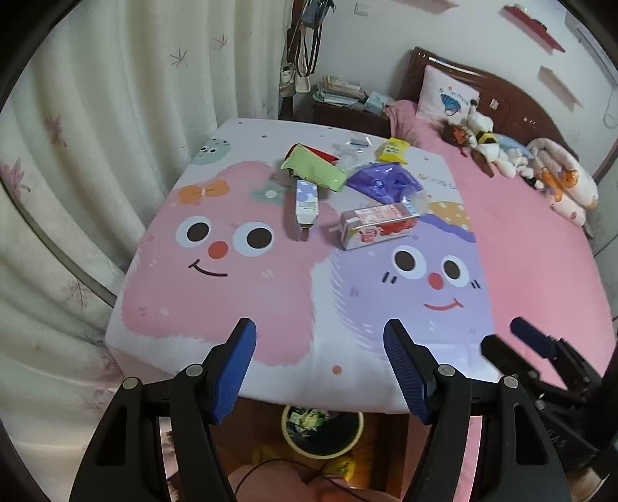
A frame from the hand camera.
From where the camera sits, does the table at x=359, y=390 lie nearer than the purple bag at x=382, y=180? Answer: Yes.
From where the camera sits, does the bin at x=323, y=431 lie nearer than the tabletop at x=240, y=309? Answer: No.
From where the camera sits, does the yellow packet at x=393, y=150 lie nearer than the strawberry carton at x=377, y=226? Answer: No.
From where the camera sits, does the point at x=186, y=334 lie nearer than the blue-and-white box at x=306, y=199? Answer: Yes.
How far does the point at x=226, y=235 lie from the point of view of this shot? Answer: 39.3 cm.
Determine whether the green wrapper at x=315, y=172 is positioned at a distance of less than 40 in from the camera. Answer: Yes.
